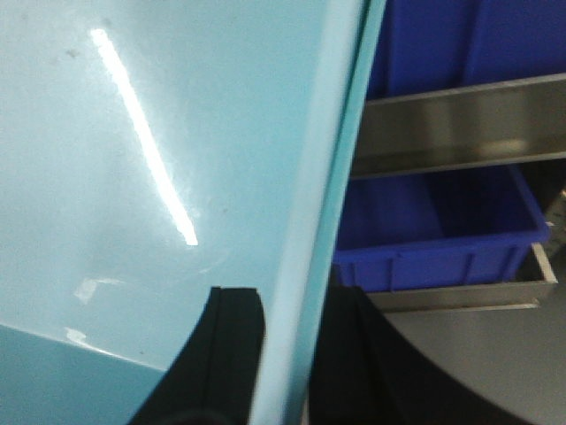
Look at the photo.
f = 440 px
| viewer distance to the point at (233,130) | 0.174 m |
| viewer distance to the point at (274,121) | 0.178 m |
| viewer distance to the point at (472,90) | 0.380 m |
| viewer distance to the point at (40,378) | 0.212 m |
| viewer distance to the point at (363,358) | 0.084 m |
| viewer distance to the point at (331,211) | 0.121 m |
